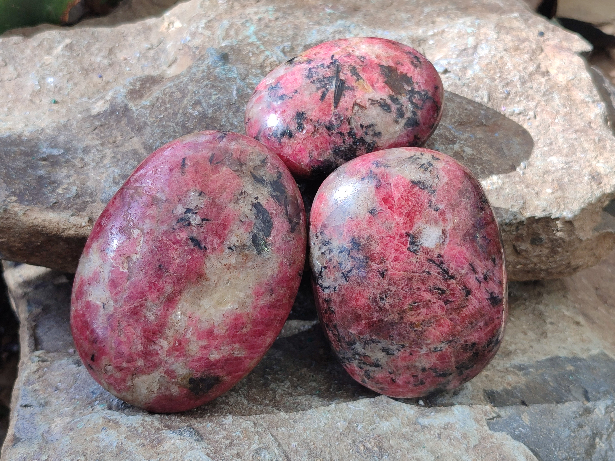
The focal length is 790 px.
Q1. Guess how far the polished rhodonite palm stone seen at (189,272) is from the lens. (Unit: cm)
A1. I'd estimate 18.9 centimeters.

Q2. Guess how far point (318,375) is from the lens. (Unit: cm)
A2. I'd estimate 22.5 centimeters.

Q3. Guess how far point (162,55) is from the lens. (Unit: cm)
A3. I'd estimate 28.1 centimeters.

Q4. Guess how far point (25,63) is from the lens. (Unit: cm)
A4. I'd estimate 28.1 centimeters.

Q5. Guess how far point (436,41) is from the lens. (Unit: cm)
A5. I'd estimate 27.8 centimeters.

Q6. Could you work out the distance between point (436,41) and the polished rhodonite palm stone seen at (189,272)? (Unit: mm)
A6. I get 139 millimeters.

